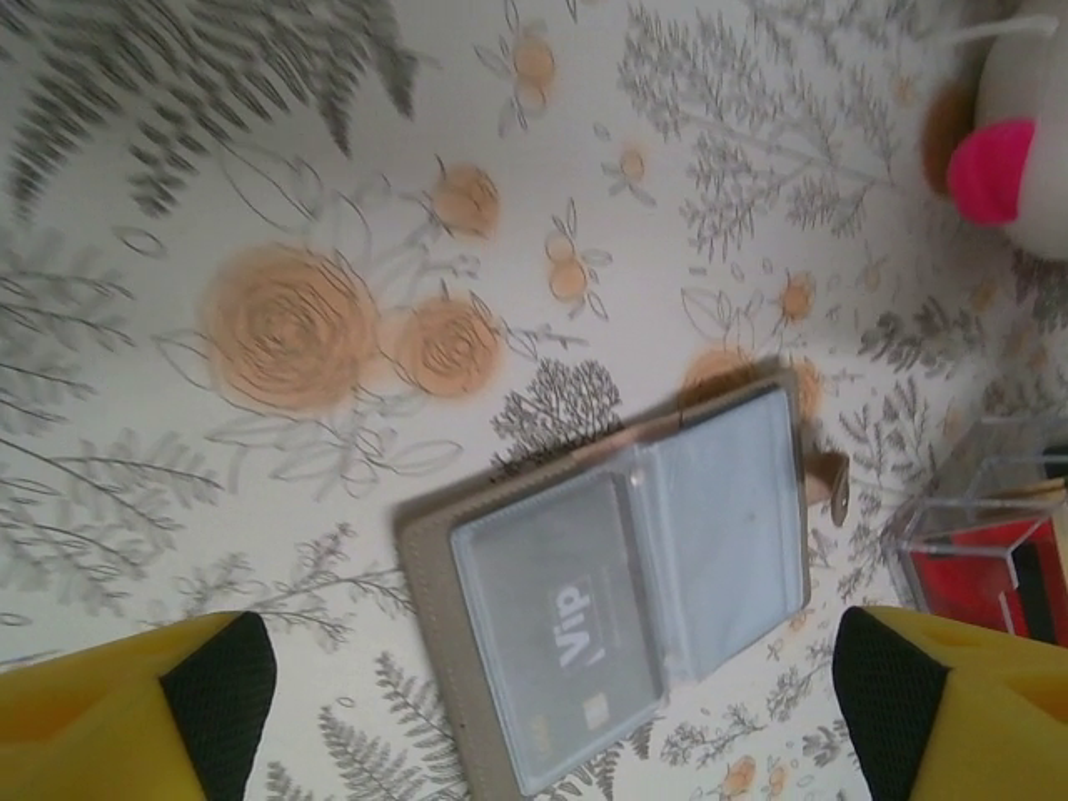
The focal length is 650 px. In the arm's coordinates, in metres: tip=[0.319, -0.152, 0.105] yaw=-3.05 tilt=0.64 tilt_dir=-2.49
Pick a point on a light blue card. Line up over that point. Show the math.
Light blue card: at (726, 526)
Going straight down, the gripper lands at: (364, 496)
Offset right in the picture ≈ 0.127 m
Offset up in the picture ≈ -0.029 m
Picture right, in the arm's axes = (cos(yaw), sin(yaw)) = (cos(-3.05), sin(-3.05)) = (-0.996, -0.091)
Picture up, in the arm's axes = (-sin(yaw), cos(yaw)) = (0.091, -0.996)
Move = offset right * picture right + offset up * picture up = 0.127 * (-0.996, -0.091) + (-0.029) * (0.091, -0.996) = (-0.129, 0.017) m
Target = tip + move = (0.319, -0.152) + (-0.129, 0.017) = (0.190, -0.135) m
Distance to move = sqrt((-0.129)^2 + 0.017^2) = 0.130 m
Lined up before moving (within 0.02 m)? 0.130 >= 0.02, so no
